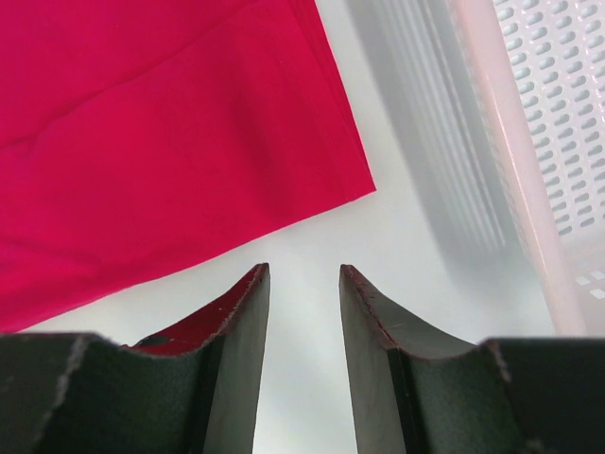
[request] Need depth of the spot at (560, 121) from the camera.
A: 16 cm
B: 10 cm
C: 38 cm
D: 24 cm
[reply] D
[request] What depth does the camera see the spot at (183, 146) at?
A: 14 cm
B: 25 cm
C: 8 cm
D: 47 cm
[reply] B
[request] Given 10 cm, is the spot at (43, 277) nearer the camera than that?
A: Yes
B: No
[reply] B
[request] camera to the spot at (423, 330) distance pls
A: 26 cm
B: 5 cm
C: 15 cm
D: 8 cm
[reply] D
